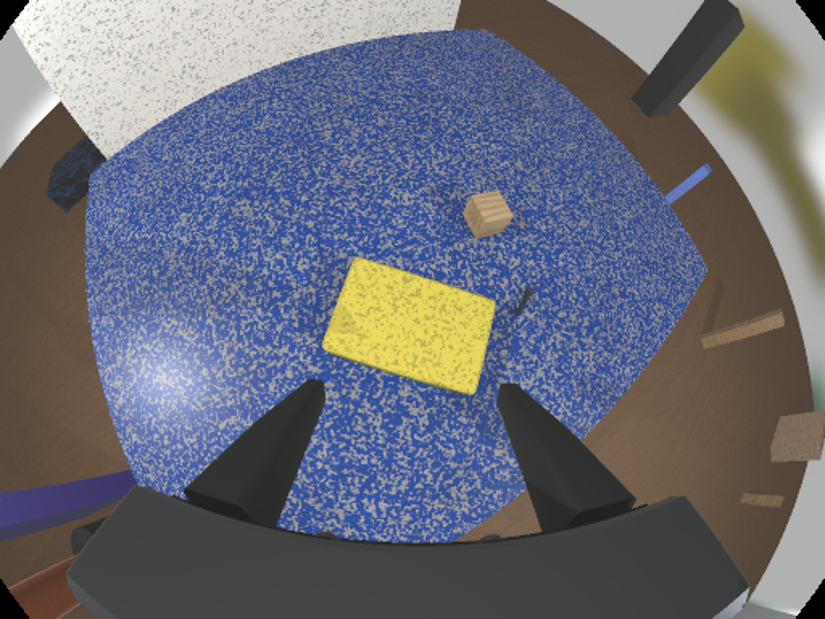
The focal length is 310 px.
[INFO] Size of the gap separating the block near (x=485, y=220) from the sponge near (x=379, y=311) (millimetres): 58
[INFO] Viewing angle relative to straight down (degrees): 17
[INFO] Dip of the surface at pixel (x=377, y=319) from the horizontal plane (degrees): 0
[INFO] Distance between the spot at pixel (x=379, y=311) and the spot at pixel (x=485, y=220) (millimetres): 109
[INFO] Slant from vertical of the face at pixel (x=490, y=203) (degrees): 90
